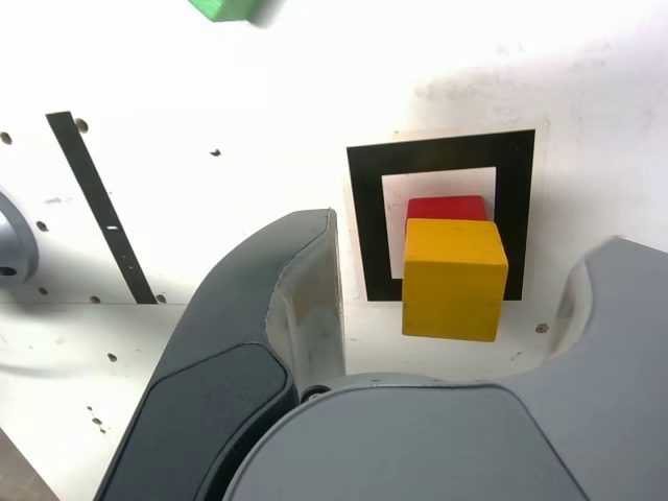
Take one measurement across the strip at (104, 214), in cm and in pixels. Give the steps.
Real span: about 14.8 cm
Edges: (57, 113), (146, 303)
Span in pixels = sqrt((146 - 57)^2 + (303 - 113)^2) = 210 px
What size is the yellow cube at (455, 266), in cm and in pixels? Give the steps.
Real span: about 5.4 cm
Edges: (450, 337), (459, 220)
Span in pixels = sqrt((459 - 450)^2 + (337 - 220)^2) = 117 px
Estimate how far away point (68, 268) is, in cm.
32.4
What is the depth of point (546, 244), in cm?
23.2
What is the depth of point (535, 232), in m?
0.230
